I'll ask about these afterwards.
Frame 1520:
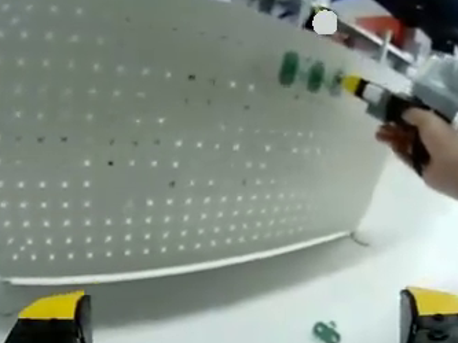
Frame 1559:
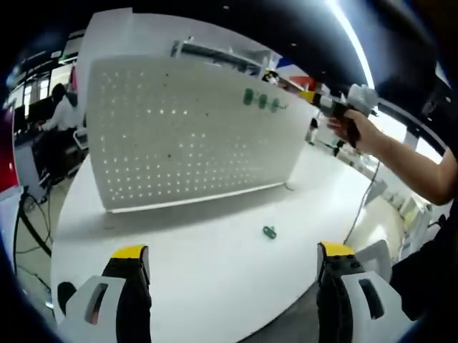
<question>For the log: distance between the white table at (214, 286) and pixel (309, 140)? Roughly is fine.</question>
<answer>2.32 meters.</answer>
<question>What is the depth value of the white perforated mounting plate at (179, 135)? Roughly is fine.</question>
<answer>0.32 meters.</answer>
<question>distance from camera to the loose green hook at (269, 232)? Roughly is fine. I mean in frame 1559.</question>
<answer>0.38 meters.</answer>
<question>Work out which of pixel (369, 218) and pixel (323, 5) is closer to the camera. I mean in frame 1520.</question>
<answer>Pixel (369, 218).</answer>
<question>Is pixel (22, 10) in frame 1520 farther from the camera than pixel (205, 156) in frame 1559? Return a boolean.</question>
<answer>False</answer>
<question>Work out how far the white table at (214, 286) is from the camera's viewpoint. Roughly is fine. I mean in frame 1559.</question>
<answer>0.24 meters.</answer>
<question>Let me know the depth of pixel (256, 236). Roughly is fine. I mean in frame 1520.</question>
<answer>0.47 meters.</answer>
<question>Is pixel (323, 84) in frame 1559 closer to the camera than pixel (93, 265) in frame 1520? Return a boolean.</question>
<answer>False</answer>
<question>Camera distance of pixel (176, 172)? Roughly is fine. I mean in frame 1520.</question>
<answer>0.35 meters.</answer>
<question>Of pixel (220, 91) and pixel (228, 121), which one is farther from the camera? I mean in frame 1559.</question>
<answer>Pixel (228, 121).</answer>
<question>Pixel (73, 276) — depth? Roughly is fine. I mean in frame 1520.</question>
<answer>0.34 meters.</answer>
